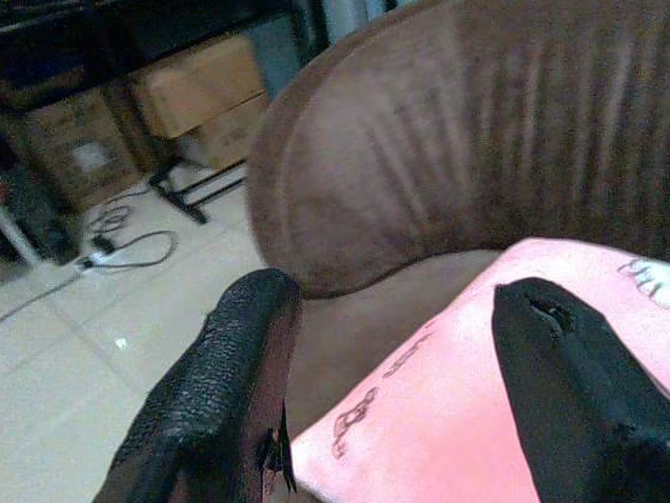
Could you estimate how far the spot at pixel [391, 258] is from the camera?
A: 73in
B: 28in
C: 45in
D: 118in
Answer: B
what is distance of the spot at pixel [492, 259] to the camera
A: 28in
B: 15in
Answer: A
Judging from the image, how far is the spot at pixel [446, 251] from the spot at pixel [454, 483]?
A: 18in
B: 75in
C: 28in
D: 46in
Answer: A
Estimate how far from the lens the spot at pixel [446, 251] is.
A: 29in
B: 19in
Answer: A
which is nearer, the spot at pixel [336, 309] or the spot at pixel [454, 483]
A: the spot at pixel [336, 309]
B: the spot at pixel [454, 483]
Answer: B
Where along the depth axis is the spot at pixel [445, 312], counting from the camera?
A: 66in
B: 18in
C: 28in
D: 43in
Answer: B
